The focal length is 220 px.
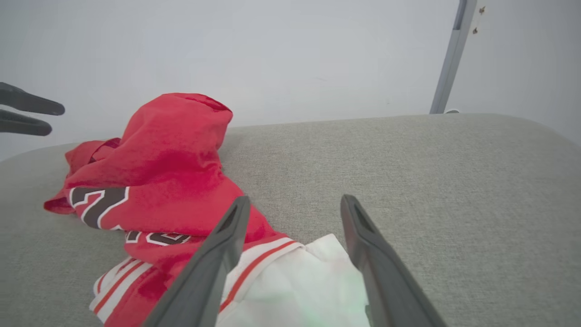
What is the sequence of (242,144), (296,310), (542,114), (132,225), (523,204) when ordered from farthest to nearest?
(542,114) → (242,144) → (523,204) → (132,225) → (296,310)

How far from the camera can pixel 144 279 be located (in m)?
0.16

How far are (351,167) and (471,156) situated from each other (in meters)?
0.15

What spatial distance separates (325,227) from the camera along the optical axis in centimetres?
20.7

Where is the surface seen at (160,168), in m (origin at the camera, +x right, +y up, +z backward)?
(-0.127, 0.013, -0.215)

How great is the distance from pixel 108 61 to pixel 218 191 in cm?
53.1

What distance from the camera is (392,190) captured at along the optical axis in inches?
9.24

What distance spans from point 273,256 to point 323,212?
9.0cm

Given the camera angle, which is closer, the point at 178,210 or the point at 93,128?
the point at 178,210

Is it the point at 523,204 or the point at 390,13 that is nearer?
the point at 523,204

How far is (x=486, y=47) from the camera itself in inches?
19.89

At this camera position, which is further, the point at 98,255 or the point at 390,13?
the point at 390,13

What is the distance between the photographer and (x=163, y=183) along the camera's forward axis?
0.21 meters

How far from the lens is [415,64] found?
478mm

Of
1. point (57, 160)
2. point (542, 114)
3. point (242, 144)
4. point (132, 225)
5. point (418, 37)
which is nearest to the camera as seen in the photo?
point (132, 225)

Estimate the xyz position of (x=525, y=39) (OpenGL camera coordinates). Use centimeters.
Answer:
(54.9, 33.3, -48.9)

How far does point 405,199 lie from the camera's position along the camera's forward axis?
8.80 inches

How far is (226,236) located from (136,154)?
175mm

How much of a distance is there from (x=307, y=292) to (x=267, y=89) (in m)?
0.49

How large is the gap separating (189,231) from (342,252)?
12.1 centimetres

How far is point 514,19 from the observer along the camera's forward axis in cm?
46.5

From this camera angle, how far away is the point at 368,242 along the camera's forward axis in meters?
0.08

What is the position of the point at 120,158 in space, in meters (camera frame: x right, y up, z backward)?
(-0.153, 0.021, -0.198)
